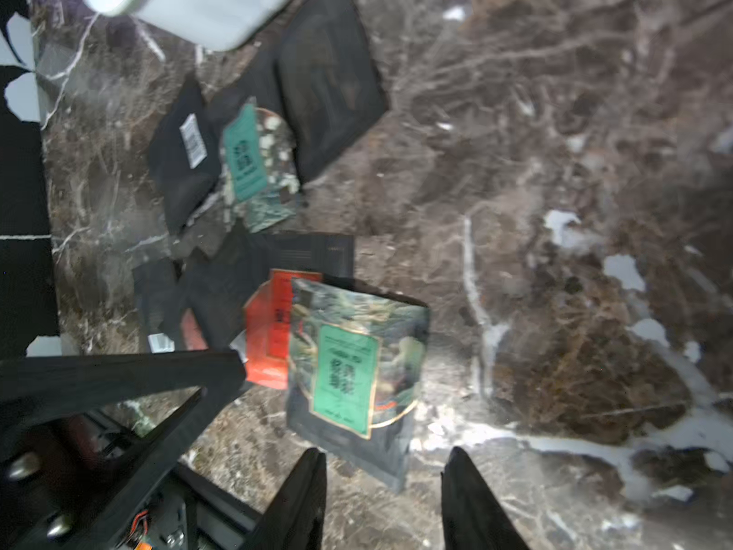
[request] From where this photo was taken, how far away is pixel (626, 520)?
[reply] Depth: 101 millimeters.
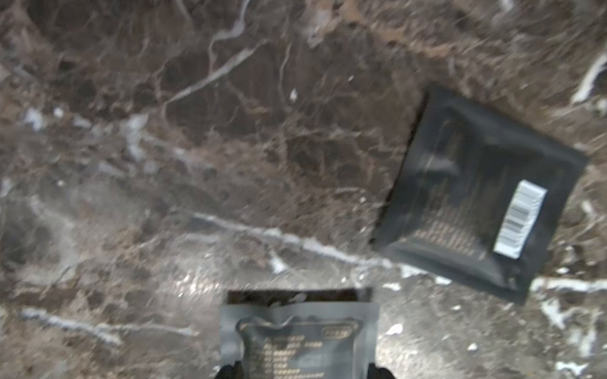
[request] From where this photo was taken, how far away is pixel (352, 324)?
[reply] Depth: 150 millimeters.
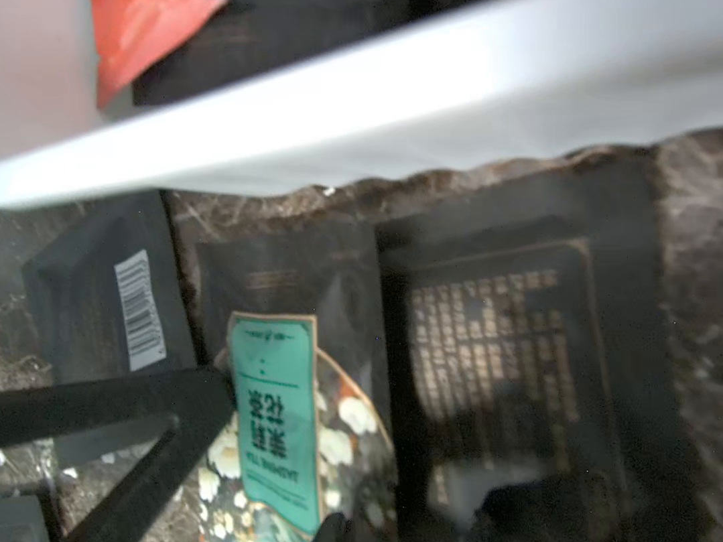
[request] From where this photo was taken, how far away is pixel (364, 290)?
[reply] Depth: 107 millimeters.
